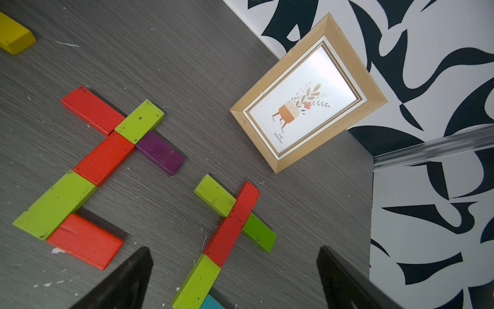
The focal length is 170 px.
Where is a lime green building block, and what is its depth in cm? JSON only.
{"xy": [193, 292], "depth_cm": 20.6}
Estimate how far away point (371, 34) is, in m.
0.375
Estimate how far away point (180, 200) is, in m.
0.242
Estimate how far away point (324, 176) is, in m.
0.407
